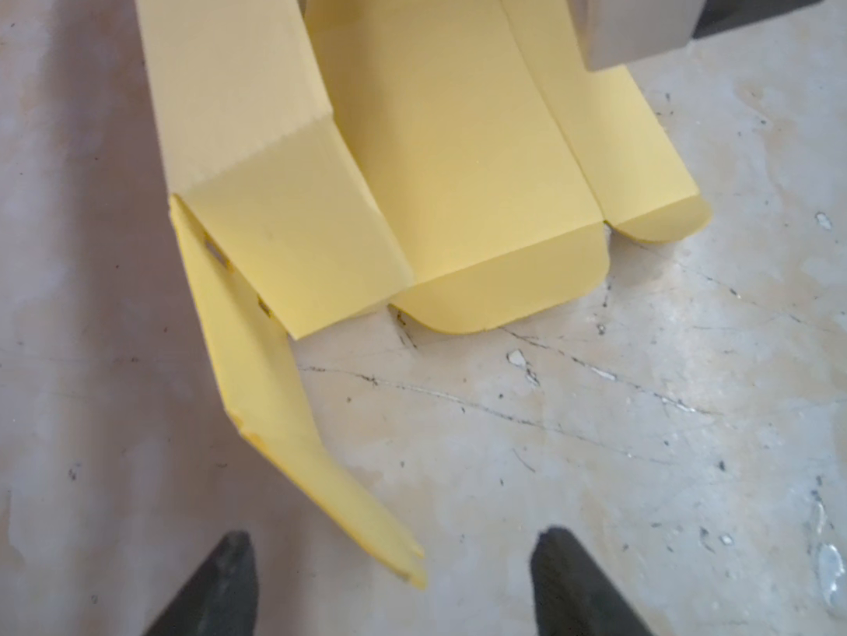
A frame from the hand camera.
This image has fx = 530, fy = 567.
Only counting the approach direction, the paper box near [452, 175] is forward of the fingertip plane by 16 centimeters.
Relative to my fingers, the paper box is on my right.
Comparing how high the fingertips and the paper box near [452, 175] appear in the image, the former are lower.
